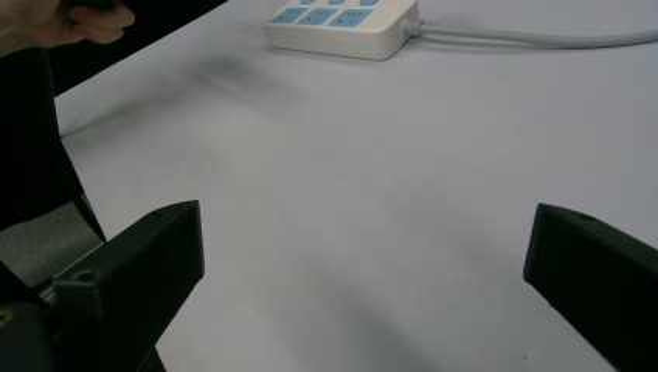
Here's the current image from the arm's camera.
depth reading for the surface at (280, 196) (centimeters)	23.7
line length the surface at (326, 144) to the power strip @ (349, 24) (centimeters)	12.9
distant one of the power strip @ (349, 24), the surface at (626, 70)	power strip @ (349, 24)
the surface at (325, 259) z-depth (centimeters)	19.5
